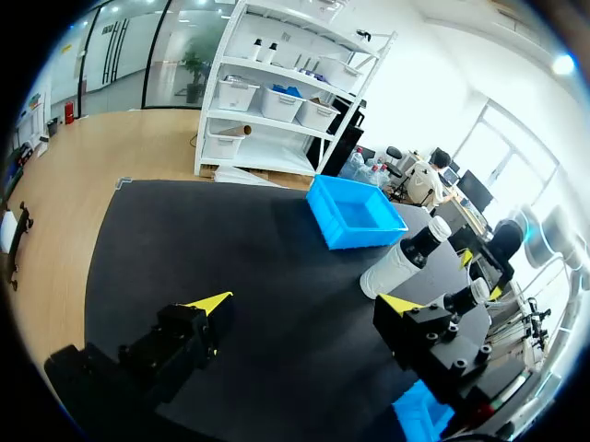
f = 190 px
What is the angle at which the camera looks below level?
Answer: 42°.
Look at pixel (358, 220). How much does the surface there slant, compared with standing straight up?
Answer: 89°.
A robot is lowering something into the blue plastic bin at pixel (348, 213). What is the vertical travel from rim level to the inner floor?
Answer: 7 centimeters.
